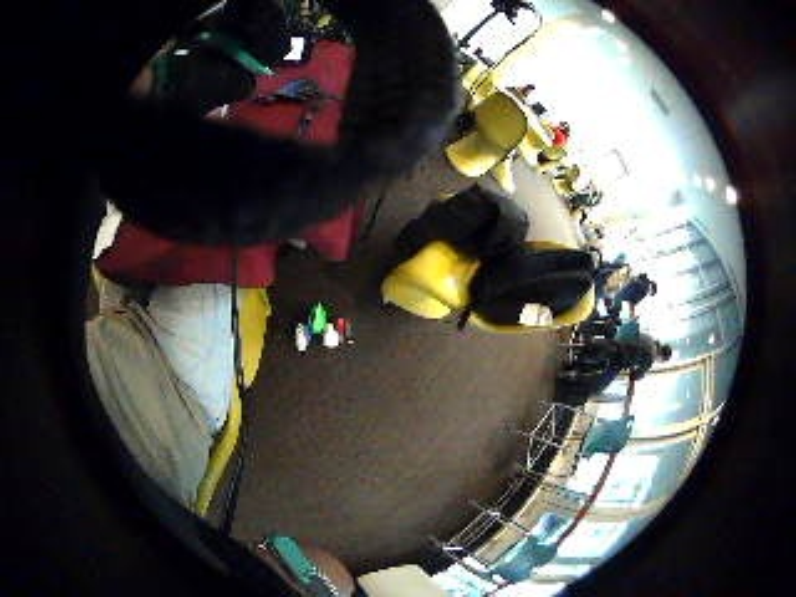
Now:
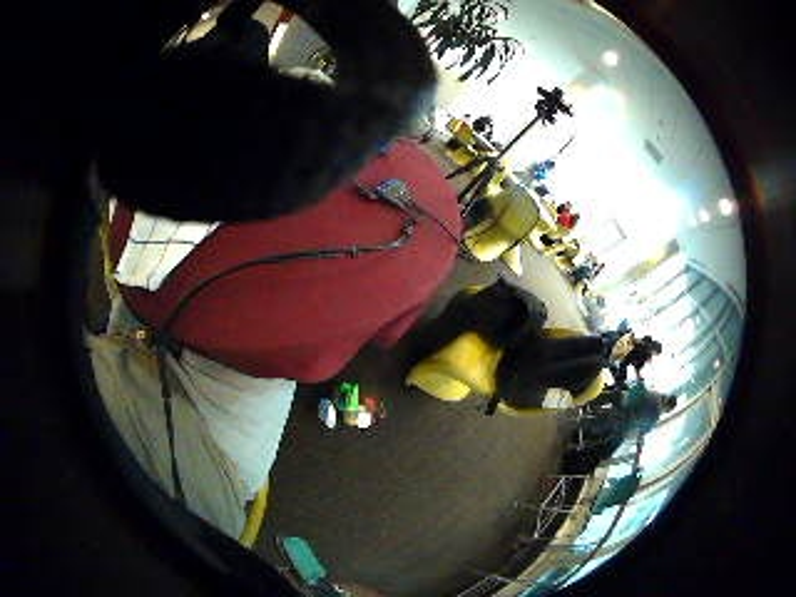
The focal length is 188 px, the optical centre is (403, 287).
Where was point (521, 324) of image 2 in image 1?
[493, 230]
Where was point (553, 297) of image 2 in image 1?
[547, 218]
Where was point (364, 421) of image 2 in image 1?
[332, 340]
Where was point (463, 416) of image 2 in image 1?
[444, 335]
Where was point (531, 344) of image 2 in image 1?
[508, 256]
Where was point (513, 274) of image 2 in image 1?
[504, 191]
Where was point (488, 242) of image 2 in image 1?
[474, 155]
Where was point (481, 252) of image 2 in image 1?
[466, 166]
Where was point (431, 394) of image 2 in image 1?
[409, 312]
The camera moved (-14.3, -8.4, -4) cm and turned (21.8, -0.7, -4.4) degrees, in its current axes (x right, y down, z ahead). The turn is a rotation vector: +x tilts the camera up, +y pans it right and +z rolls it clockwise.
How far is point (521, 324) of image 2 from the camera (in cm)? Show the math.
In image 1: (493, 230)
Lens distortion: too large to triangulate
Estimated depth ≈ 67.8 cm
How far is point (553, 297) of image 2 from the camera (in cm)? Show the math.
In image 1: (547, 218)
Lens distortion: too large to triangulate
Estimated depth ≈ 243.7 cm
